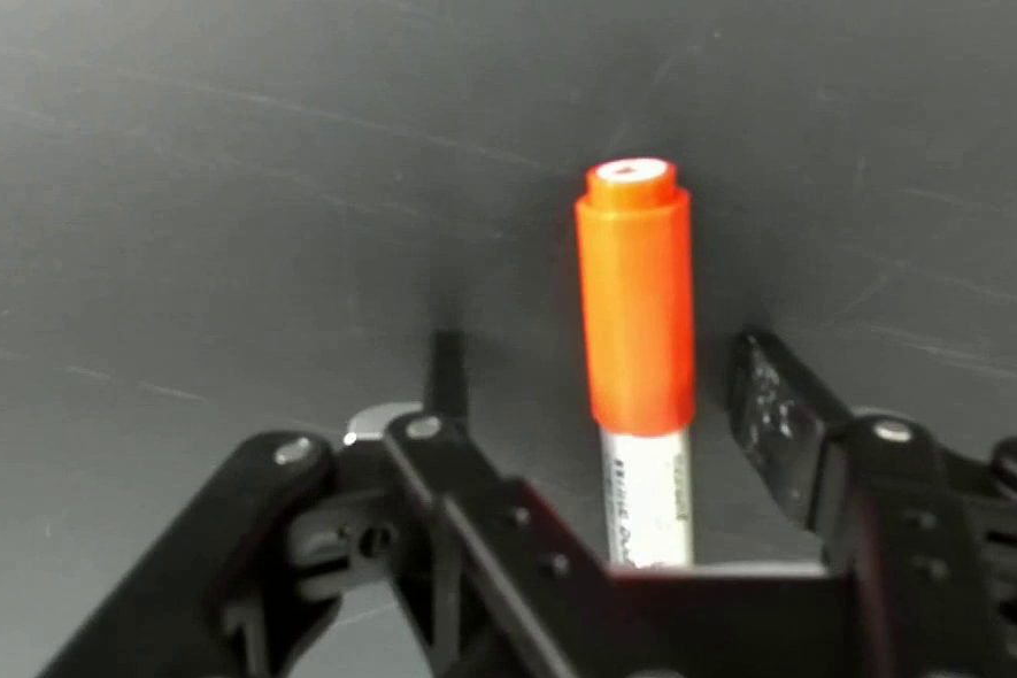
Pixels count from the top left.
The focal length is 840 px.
Please tell me the depth of the pale printed barrel at 649,498 as seen from the camera.
=> 16.4 cm
With the gripper opened to 5 cm, will the red cap at 636,297 fit between the fingers? Write 1 for yes and 0 for no.
=> 1
How long would the red cap at 636,297 be if I held it up to a ruler?
=> 5.1 cm
What's the distance from my viewpoint to the red cap at 636,297?
=> 14.7 cm
